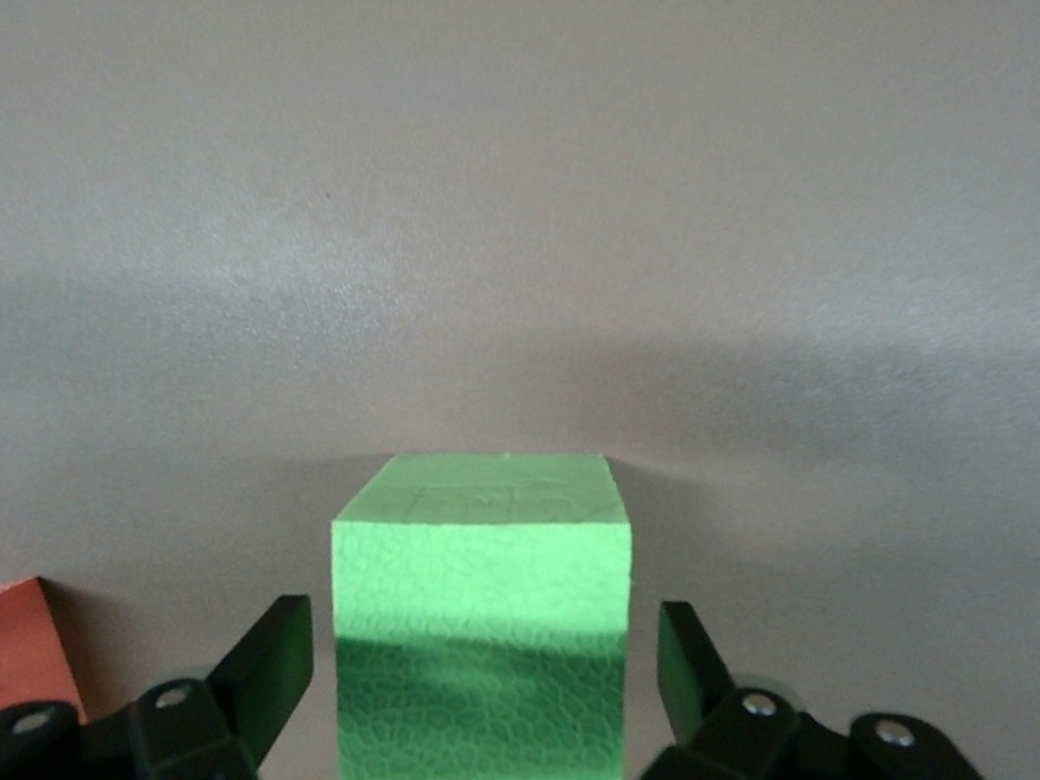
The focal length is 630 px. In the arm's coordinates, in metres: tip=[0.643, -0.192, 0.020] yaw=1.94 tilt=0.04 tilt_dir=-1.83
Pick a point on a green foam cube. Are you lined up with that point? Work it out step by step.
Green foam cube: pixel (480, 624)
Spot straight below the gripper: (485, 635)
Gap right in the picture ≈ 0.003 m
Gap up in the picture ≈ 0.018 m
Picture right, in the arm's axes = (cos(yaw), sin(yaw)) = (cos(1.94), sin(1.94)) = (-0.361, 0.933)
Picture up, in the arm's axes = (-sin(yaw), cos(yaw)) = (-0.933, -0.361)
Move = gap right × picture right + gap up × picture up = 0.003 × (-0.361, 0.933) + 0.018 × (-0.933, -0.361) = (-0.018, -0.004) m
New position = tip + move = (0.643, -0.192) + (-0.018, -0.004) = (0.625, -0.196) m
Distance to move = √((-0.018)² + (-0.004)²) = 0.018 m
Lined up (within 0.02 m)? 0.018 < 0.02, so yes
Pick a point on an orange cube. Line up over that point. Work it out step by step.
Orange cube: pixel (31, 641)
Spot straight below the gripper: (485, 635)
Gap right in the picture ≈ -0.136 m
Gap up in the picture ≈ -0.008 m
Picture right, in the arm's axes = (cos(yaw), sin(yaw)) = (cos(1.94), sin(1.94)) = (-0.361, 0.933)
Picture up, in the arm's axes = (-sin(yaw), cos(yaw)) = (-0.933, -0.361)
Move = gap right × picture right + gap up × picture up = -0.136 × (-0.361, 0.933) + (-0.008) × (-0.933, -0.361) = (0.057, -0.124) m
New position = tip + move = (0.643, -0.192) + (0.057, -0.124) = (0.700, -0.316) m
Distance to move = √(0.057² + (-0.124)²) = 0.136 m
Lined up already (within 0.02 m)? 0.136 ≥ 0.02, so no
